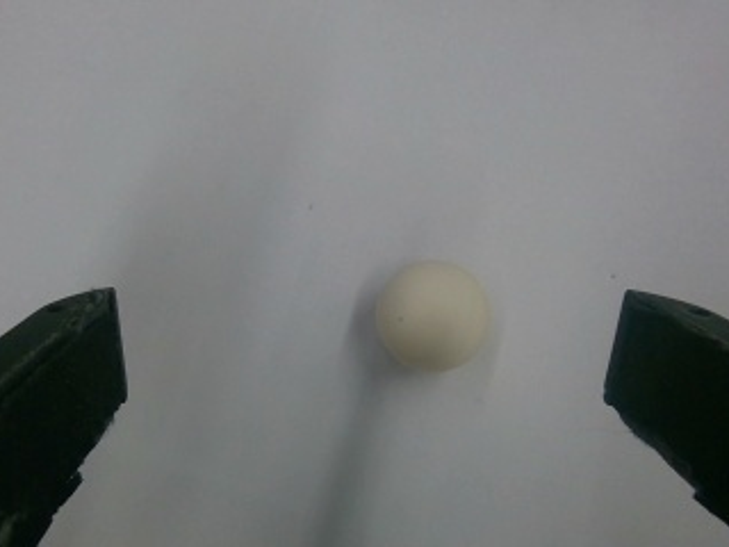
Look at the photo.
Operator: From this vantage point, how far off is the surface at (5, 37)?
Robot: roughly 25.0 cm
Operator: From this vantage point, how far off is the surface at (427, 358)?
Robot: roughly 17.1 cm
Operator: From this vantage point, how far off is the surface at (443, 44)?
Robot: roughly 23.7 cm
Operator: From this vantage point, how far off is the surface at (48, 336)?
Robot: roughly 6.6 cm
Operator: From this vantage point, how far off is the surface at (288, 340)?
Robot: roughly 20.6 cm
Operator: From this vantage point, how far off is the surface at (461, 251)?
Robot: roughly 21.3 cm
